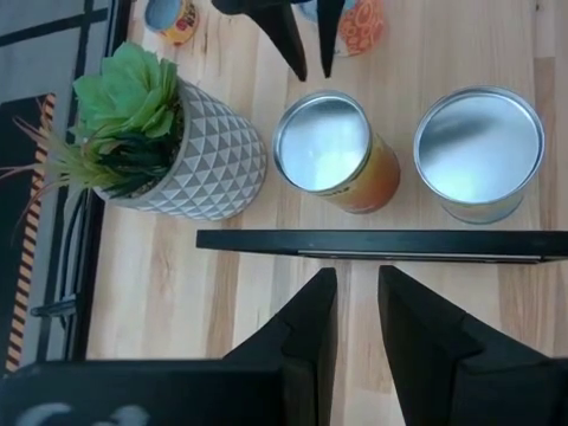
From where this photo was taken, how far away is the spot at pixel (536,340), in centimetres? 29.0 centimetres
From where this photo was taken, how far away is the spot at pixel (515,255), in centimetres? 15.8 centimetres
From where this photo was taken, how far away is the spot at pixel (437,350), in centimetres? 6.2 centimetres
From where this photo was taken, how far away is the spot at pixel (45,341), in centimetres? 190.8 centimetres
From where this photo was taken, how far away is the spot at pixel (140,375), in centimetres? 3.6 centimetres
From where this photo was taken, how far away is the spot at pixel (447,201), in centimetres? 22.1 centimetres
